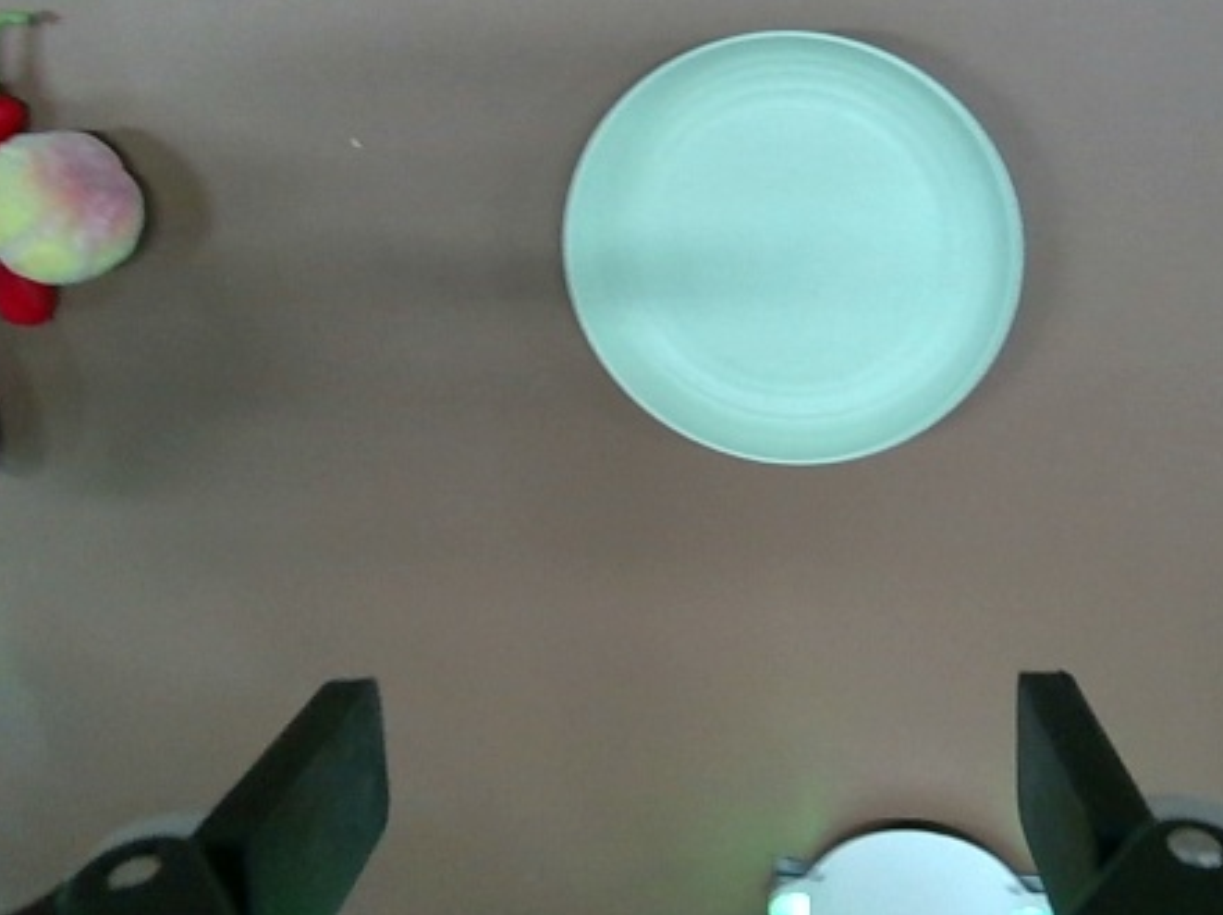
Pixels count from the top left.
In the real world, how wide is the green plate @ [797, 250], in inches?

9.1 inches

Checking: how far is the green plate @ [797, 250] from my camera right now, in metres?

0.548 metres

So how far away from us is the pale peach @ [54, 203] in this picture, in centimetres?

52.7 centimetres

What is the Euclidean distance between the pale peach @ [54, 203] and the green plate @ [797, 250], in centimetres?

37.0 centimetres

